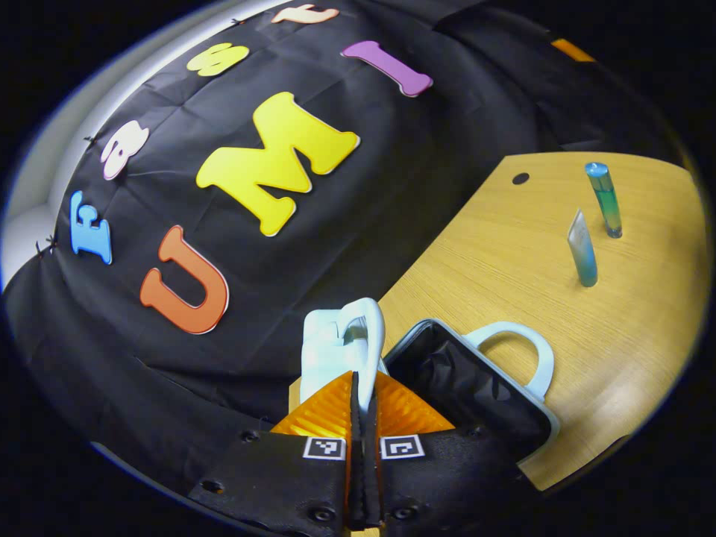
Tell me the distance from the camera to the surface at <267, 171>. 19 inches
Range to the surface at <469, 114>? 20 inches
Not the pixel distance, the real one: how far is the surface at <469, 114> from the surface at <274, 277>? 30 inches
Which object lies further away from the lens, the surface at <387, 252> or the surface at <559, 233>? the surface at <387, 252>
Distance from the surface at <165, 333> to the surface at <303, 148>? 30 inches
